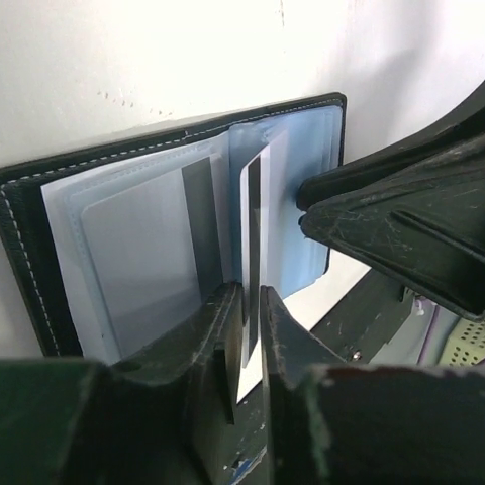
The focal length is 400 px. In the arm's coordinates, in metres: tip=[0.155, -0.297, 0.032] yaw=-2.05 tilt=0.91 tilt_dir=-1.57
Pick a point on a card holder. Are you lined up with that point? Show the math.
Card holder: pixel (13, 189)
Spot straight below the gripper: (243, 286)
Error right in the image ≈ -0.061 m
Error up in the image ≈ 0.053 m
Image right, in the arm's axes = (cos(yaw), sin(yaw)) = (cos(-2.05), sin(-2.05)) = (-0.461, -0.887)
Image up, in the arm's axes = (-sin(yaw), cos(yaw)) = (0.887, -0.461)
Move = error right × image right + error up × image up = -0.061 × (-0.461, -0.887) + 0.053 × (0.887, -0.461) = (0.075, 0.030) m
Goal = tip + move = (0.155, -0.297) + (0.075, 0.030) = (0.230, -0.267) m
Distance to move = √(0.075² + 0.030²) = 0.081 m
Lined up (within 0.02 m)? 0.081 ≥ 0.02, so no
